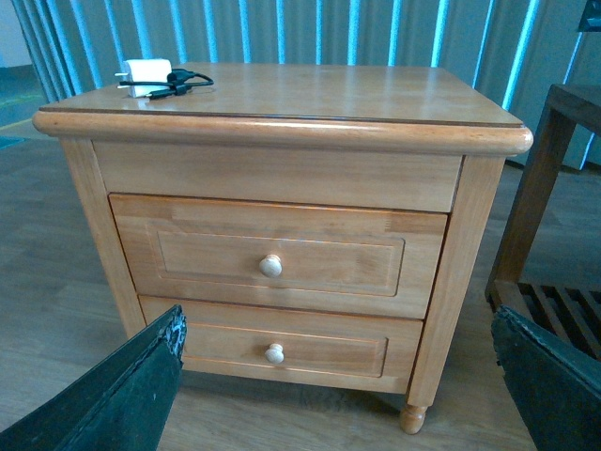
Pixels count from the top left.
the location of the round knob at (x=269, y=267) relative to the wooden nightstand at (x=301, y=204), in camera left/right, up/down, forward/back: 36mm left, 68mm down and 26mm forward
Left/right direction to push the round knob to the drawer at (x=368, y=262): right.
